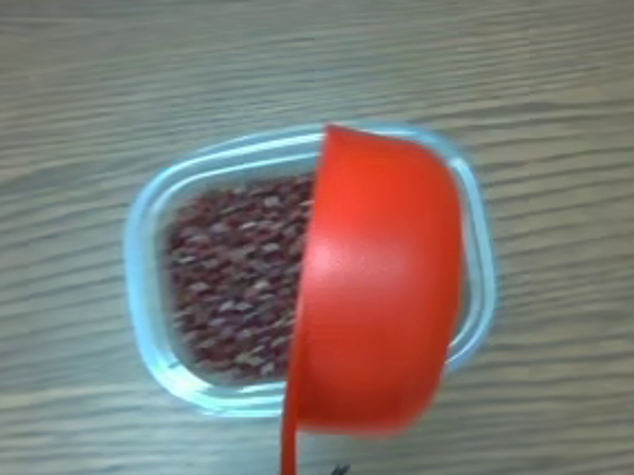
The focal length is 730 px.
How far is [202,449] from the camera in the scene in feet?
1.221

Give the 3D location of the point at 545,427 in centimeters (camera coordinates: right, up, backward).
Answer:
(12.0, -10.0, -37.5)

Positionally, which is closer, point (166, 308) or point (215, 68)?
point (166, 308)

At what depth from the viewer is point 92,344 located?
379mm

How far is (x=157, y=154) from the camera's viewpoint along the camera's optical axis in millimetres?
394

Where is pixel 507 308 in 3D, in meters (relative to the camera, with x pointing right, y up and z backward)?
(0.101, -0.038, -0.384)

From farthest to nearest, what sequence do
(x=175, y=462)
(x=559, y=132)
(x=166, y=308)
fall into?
(x=559, y=132) > (x=175, y=462) > (x=166, y=308)

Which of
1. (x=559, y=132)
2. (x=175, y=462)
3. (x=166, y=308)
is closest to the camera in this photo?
(x=166, y=308)

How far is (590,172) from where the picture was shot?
39.5 centimetres

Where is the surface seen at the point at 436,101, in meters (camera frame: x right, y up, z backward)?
(0.065, 0.073, -0.399)

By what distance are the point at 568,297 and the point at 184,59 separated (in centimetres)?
24.4

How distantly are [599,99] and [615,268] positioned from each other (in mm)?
93

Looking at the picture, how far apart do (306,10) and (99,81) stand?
0.395ft

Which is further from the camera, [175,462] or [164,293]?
[175,462]

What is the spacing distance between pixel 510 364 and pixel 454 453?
55mm

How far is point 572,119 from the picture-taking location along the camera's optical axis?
399 millimetres

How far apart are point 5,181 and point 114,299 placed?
3.48 inches

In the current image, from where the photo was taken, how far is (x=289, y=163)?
33.4 cm

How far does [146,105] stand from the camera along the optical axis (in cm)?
39.8

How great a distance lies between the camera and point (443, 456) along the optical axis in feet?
1.222

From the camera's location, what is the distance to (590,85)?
0.402 metres

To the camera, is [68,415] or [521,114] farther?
[521,114]

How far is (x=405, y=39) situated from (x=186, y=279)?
7.10 inches
